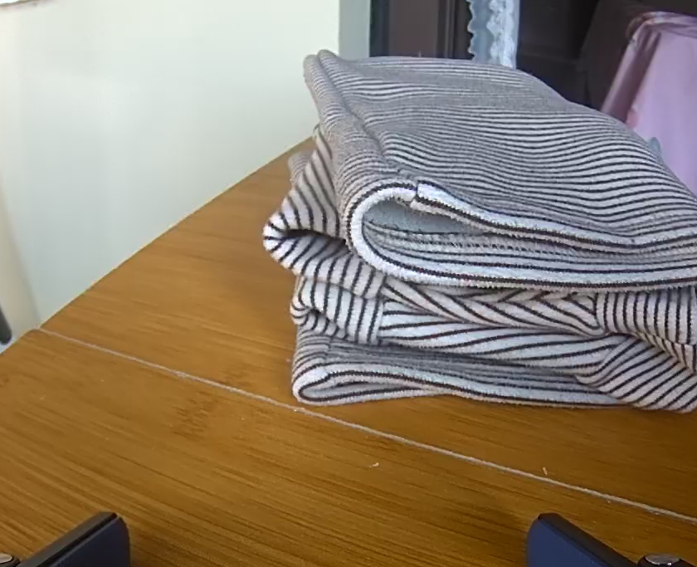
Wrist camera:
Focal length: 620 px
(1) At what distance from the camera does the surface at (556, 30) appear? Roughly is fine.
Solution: 3.56 m
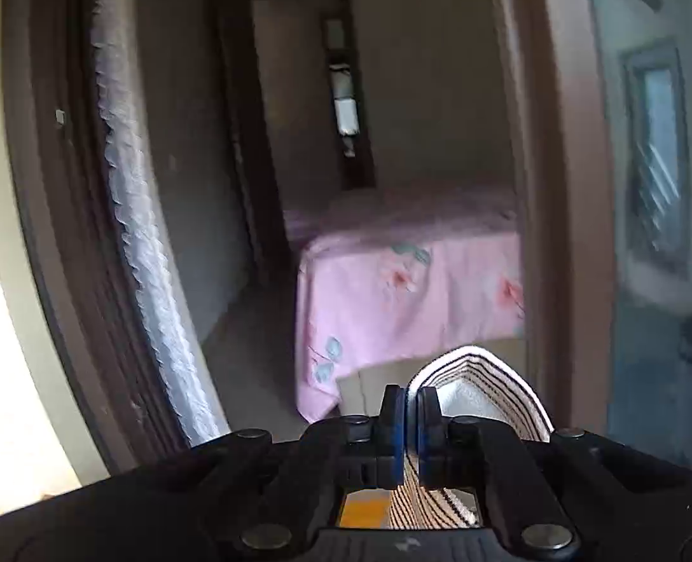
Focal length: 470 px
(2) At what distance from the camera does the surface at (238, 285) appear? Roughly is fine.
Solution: 2.98 m
